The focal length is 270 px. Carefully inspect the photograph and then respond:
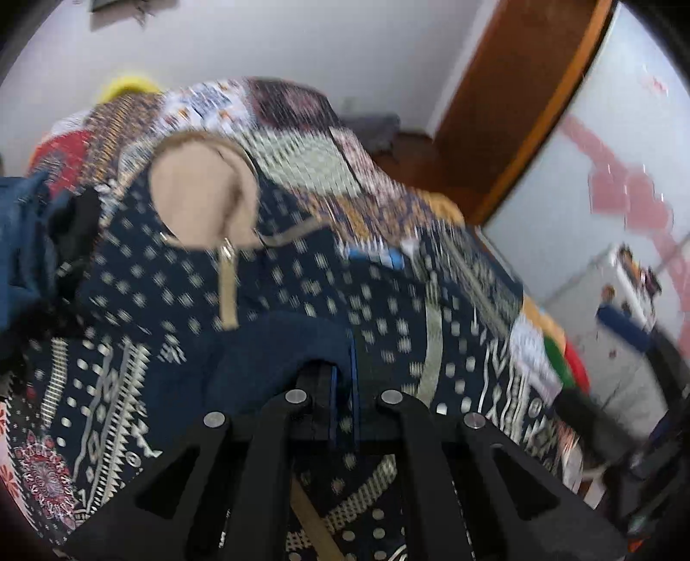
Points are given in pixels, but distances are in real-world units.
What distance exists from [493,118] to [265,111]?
5.472 ft

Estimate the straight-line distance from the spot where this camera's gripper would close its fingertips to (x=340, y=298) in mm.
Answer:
144

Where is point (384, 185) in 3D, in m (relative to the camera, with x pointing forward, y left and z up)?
(0.481, -0.072, 0.178)

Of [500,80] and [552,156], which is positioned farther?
[500,80]

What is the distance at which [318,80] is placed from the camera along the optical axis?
116.7cm

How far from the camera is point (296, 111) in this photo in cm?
51.4

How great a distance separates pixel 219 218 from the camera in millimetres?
243

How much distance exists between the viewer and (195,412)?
0.15 m

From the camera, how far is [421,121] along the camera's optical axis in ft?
5.92

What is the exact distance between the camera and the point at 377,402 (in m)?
0.07

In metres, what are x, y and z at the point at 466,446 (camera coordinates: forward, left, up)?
(0.054, -0.031, -0.044)

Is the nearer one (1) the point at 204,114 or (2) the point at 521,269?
(1) the point at 204,114

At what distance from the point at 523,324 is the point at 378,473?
22.0 centimetres

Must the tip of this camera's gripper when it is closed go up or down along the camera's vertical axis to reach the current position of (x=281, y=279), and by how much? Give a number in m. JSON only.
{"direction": "up", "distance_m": 0.034}

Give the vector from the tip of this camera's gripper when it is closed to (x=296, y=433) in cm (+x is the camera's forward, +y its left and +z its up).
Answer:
(-6.6, 1.4, -0.8)

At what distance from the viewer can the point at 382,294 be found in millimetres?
272

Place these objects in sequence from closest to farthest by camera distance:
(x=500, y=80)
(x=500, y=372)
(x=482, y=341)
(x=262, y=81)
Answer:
(x=500, y=372) < (x=482, y=341) < (x=262, y=81) < (x=500, y=80)

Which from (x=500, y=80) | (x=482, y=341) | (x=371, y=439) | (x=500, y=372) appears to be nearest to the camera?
(x=371, y=439)

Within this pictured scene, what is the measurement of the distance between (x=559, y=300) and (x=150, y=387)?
1.25 metres

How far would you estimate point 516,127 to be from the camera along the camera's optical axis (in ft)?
4.10

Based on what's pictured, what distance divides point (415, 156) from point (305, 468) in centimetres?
197.4

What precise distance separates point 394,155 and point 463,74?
91.4 centimetres

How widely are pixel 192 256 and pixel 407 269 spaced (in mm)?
219

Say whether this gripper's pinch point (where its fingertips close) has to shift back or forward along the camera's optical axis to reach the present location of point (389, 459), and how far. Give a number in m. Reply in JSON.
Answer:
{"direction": "forward", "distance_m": 0.026}

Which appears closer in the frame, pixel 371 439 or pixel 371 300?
pixel 371 439

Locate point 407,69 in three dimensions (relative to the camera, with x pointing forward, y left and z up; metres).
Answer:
(1.316, -0.403, 1.381)

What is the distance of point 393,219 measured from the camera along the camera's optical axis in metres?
0.39
